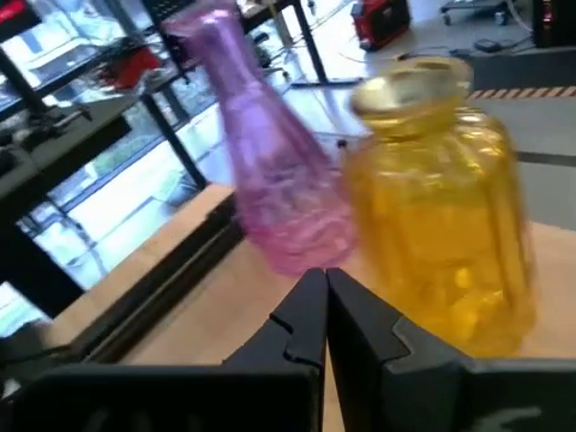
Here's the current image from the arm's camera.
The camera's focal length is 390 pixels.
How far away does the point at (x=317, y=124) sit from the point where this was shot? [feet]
8.8 ft
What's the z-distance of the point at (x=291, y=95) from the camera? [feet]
10.8 ft
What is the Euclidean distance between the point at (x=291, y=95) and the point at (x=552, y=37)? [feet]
6.0 ft
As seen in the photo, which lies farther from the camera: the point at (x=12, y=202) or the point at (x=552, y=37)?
the point at (x=552, y=37)
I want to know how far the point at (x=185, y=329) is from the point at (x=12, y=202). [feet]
1.5 ft
